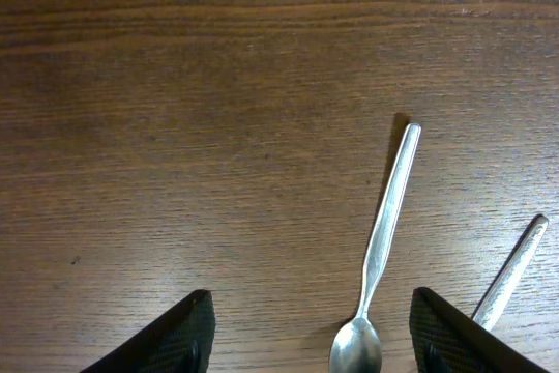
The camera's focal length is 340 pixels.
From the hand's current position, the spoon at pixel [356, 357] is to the right.
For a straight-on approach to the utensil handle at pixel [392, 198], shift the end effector 3 centimetres right and 1 centimetre up.
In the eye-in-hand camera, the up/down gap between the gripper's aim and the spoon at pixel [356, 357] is 9 centimetres down.
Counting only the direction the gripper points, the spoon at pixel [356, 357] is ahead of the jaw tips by 5 centimetres.
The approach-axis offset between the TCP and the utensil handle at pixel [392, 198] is 6 centimetres.
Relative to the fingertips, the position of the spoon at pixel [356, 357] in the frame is lower.
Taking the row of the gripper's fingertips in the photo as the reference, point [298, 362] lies below it.
